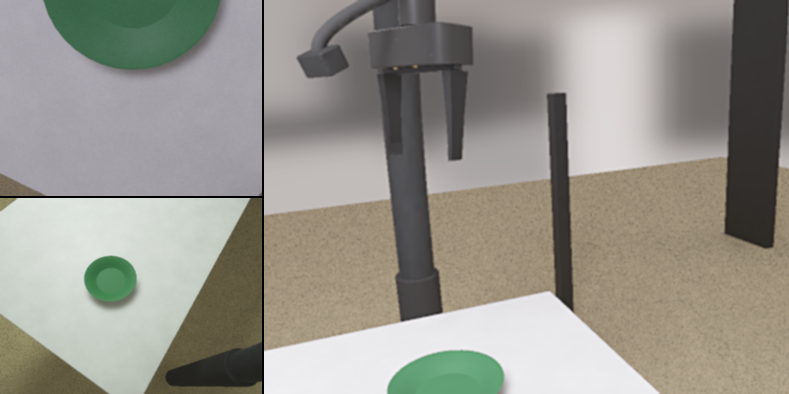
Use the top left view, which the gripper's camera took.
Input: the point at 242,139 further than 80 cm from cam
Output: no
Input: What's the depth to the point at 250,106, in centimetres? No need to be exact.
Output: 46 cm
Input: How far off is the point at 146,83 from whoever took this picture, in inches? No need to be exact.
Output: 18 in
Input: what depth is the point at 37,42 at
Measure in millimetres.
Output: 440 mm
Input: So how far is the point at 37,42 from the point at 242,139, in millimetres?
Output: 224 mm
